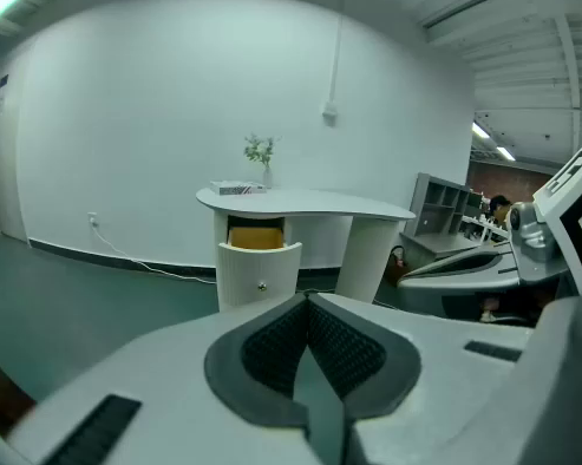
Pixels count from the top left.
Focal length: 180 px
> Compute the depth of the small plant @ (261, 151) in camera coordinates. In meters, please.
0.883 m
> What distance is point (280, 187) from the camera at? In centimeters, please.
115.3 cm
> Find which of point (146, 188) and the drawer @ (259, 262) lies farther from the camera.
Point (146, 188)
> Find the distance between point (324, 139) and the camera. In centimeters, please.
112.8 cm
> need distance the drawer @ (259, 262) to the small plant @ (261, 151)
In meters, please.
0.649 m
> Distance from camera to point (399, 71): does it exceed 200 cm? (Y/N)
N
